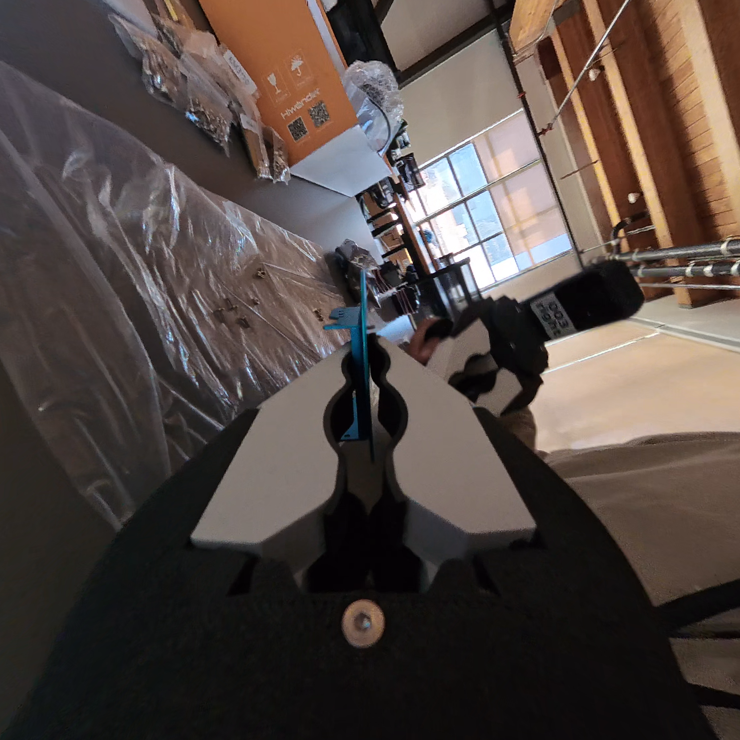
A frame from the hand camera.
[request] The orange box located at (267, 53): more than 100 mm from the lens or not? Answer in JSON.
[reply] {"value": true}
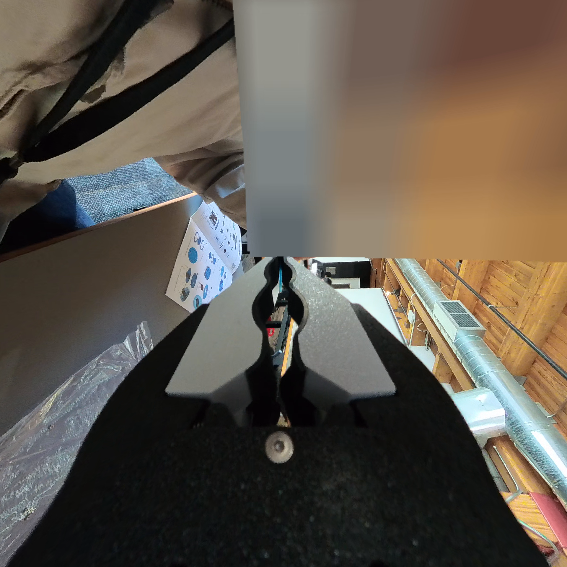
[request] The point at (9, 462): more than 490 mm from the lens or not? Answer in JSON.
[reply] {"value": false}
